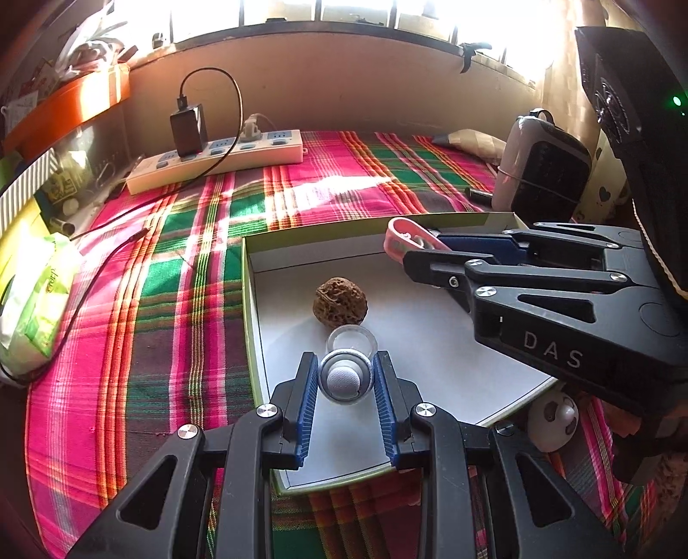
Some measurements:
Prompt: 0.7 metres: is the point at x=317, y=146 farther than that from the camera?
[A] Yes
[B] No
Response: B

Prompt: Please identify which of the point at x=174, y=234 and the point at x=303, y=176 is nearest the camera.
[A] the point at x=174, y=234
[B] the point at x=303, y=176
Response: A

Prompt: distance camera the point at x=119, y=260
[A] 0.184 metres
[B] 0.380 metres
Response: A

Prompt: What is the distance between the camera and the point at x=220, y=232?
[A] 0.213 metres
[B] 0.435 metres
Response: A

